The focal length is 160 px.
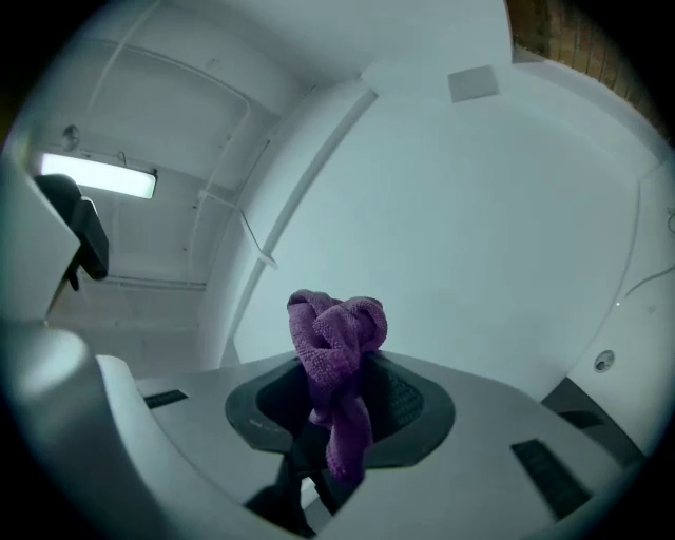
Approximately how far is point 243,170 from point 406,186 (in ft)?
5.508

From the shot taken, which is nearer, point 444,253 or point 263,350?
point 444,253

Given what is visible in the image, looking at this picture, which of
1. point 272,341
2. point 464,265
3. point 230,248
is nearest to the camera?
point 464,265

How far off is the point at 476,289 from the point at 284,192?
1.038m

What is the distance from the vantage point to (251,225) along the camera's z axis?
3.811 feet

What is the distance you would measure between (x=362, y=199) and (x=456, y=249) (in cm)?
39.8

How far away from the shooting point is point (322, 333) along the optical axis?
0.305 ft

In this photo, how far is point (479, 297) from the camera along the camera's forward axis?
0.355m

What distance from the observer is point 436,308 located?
0.428 metres

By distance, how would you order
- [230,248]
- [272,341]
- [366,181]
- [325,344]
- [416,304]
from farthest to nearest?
1. [230,248]
2. [272,341]
3. [366,181]
4. [416,304]
5. [325,344]

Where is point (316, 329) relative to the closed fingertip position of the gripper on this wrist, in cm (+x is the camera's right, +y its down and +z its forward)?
(-0.8, -1.7, -1.2)

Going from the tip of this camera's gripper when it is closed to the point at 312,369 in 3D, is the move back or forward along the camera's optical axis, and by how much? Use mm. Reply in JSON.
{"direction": "back", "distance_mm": 26}

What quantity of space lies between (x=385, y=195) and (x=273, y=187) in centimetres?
83.3

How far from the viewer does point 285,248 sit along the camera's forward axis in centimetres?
90.5

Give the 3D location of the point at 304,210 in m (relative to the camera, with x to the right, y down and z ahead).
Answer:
(-0.201, -0.338, 0.830)

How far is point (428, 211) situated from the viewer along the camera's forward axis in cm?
45.6

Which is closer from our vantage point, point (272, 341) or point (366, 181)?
point (366, 181)

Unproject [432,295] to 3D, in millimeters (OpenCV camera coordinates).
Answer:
(276, 72, 437)

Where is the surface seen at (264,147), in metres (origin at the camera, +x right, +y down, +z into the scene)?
(-0.756, -1.232, 1.244)

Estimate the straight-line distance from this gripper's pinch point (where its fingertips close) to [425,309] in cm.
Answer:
43.6

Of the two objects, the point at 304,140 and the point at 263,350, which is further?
the point at 263,350

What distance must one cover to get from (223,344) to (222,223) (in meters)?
1.445

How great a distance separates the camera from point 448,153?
407 millimetres

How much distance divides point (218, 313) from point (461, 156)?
8.199ft

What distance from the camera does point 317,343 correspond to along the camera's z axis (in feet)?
0.301

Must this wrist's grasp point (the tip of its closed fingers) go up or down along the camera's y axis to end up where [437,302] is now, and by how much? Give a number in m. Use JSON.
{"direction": "down", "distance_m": 0.037}

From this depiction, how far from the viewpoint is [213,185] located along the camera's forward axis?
4.112ft
